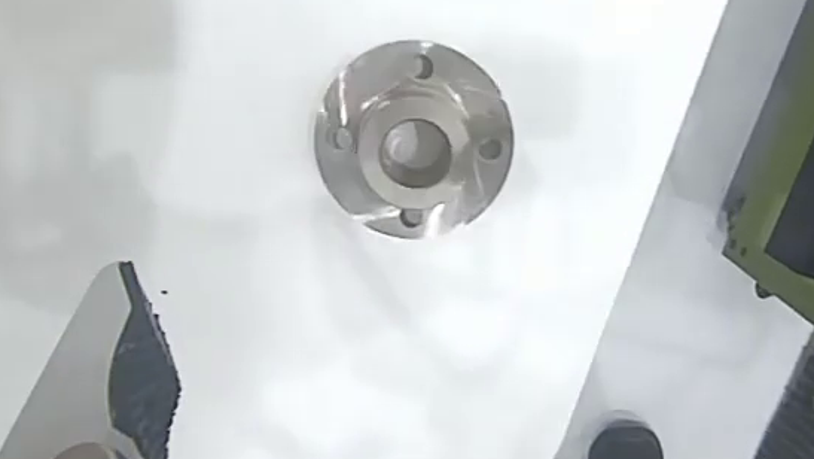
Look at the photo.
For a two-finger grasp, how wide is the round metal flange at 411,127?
I'd estimate 5.7 cm.
